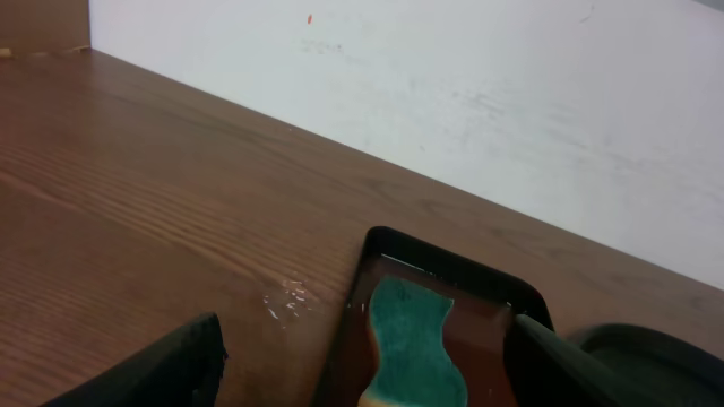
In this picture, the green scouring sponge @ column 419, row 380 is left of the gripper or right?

Right.

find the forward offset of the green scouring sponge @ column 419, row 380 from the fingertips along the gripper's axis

10.4cm.

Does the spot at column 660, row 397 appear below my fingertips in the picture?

Yes.

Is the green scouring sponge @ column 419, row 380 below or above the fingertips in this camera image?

Below.

